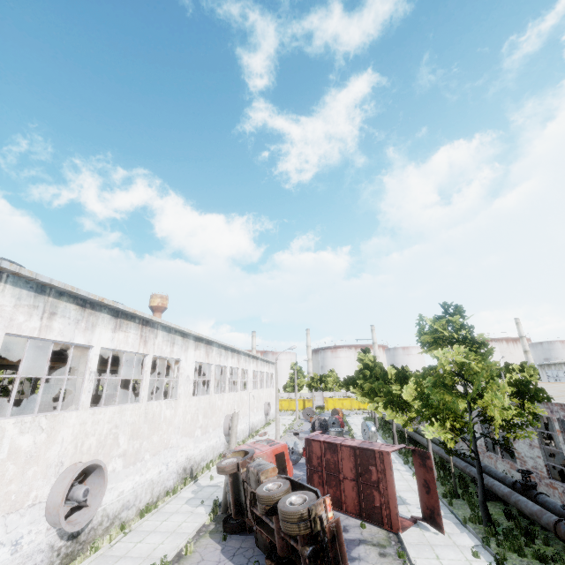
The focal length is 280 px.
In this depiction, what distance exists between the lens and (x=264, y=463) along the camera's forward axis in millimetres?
12031

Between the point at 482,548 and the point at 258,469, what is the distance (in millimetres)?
9174

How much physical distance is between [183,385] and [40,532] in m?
10.4

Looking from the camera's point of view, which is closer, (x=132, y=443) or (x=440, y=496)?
(x=132, y=443)

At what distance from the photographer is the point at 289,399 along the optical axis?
65.7m

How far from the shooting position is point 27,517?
938 centimetres

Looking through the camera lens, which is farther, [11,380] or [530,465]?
[11,380]

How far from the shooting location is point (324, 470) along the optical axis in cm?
1539

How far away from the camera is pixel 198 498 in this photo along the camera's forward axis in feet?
54.4

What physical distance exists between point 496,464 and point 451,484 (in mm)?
5666

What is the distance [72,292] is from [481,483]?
1928 centimetres

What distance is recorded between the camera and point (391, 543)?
11484 mm

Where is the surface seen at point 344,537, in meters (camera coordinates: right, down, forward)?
(2.65, 10.85, 12.03)

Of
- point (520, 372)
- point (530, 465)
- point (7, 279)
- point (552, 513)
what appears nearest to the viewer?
point (7, 279)

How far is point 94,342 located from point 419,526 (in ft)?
55.1

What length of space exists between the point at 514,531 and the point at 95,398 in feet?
121

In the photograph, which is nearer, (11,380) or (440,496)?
(440,496)

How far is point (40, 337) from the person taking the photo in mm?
10227

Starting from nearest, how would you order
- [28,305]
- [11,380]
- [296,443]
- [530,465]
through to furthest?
[28,305] < [530,465] < [296,443] < [11,380]

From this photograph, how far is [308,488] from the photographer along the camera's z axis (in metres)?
9.84

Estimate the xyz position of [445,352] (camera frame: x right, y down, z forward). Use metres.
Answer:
(7.81, 3.36, 13.54)

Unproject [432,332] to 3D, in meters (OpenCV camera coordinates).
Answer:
(7.67, 2.56, 14.48)

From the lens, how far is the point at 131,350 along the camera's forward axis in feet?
49.3
